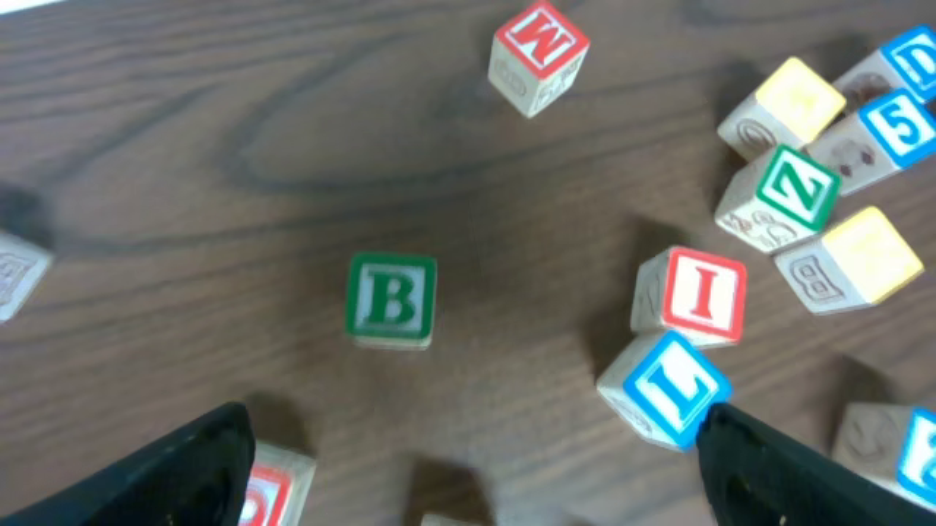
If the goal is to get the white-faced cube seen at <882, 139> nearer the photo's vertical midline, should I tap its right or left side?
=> Right.
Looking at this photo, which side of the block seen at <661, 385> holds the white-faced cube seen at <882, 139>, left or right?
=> Right.
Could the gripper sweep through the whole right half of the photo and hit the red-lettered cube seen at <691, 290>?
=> Yes.
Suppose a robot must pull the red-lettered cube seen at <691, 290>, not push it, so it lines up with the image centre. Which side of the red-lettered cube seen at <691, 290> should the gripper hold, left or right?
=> Left.
